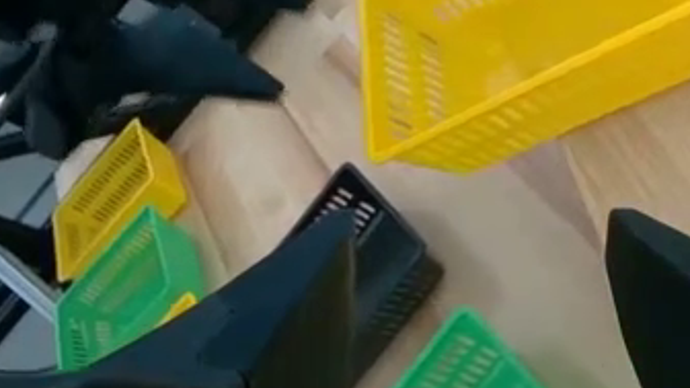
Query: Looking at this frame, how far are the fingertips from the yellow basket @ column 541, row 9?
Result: 9.4 in
